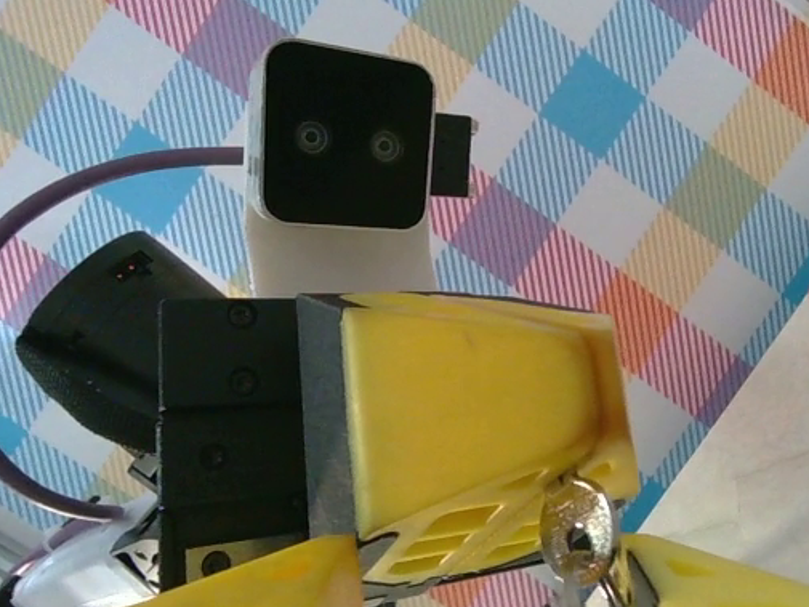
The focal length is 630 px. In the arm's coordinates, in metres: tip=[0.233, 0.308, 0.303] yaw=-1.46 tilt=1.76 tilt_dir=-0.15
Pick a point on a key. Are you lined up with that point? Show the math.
Key: pixel (575, 529)
Where the gripper would land if lowered straight down: (486, 566)
Error right in the picture ~ 0.014 m
Error up in the picture ~ -0.009 m, after correcting for the viewing angle (in raw pixels, the point is above the landing spot)
Picture right, in the arm's axes = (cos(yaw), sin(yaw)) = (cos(-1.46), sin(-1.46)) = (0.111, -0.994)
Picture up, in the arm's axes = (-sin(yaw), cos(yaw)) = (0.994, 0.111)
Move = error right * picture right + error up * picture up = 0.014 * (0.111, -0.994) + (-0.009) * (0.994, 0.111) = (-0.007, -0.015) m
Target = tip + move = (0.233, 0.308) + (-0.007, -0.015) = (0.226, 0.293) m
Length of the move = sqrt((-0.007)**2 + (-0.015)**2) = 0.017 m
Lined up (within 0.02 m)? 0.017 < 0.02, so yes
